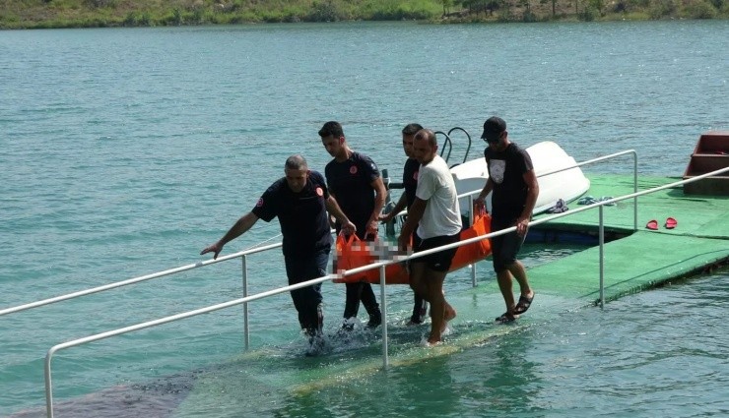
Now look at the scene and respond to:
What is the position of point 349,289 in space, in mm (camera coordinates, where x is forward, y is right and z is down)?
(18887, -132, 699)

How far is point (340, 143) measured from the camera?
18.0 metres

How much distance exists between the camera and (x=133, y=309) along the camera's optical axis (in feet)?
87.9

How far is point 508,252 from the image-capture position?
1859 cm

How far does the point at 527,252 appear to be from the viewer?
93.4ft

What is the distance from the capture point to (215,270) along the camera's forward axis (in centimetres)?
2989

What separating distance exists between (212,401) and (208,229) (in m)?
22.4

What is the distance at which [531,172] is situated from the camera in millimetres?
18216

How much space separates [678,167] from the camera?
47.6m

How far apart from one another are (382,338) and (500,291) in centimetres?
347

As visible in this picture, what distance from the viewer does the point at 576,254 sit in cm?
2409

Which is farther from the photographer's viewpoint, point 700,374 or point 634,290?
point 634,290

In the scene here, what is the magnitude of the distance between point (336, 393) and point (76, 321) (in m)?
9.89

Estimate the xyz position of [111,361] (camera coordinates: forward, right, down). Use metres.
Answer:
(22.00, -2.55, 1.54)

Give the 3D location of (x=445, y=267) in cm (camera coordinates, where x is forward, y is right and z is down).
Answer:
(1757, 65, 47)

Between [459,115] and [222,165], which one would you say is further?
[459,115]

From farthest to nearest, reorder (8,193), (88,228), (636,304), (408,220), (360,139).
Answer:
1. (360,139)
2. (8,193)
3. (88,228)
4. (636,304)
5. (408,220)

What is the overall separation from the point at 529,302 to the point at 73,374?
4.74 metres

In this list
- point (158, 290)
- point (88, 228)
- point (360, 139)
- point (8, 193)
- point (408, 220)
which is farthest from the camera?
point (360, 139)

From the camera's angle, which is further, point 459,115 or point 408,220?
point 459,115

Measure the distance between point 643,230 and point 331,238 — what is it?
8759mm

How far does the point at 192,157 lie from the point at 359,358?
38437 mm

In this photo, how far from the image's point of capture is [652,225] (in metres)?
26.1
